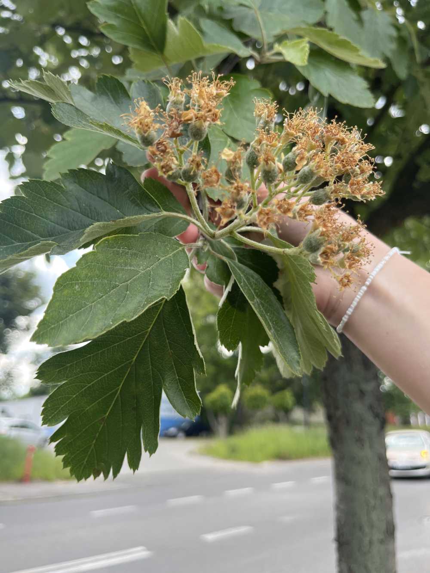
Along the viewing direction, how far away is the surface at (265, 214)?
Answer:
around 36.8 cm
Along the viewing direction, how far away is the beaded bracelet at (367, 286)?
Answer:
around 49.3 cm
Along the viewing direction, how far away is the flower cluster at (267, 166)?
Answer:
around 37.1 cm
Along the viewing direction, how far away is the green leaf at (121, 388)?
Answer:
around 40.0 cm
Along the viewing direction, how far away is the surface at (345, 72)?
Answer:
around 51.3 cm
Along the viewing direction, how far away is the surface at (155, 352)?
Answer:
around 39.6 cm
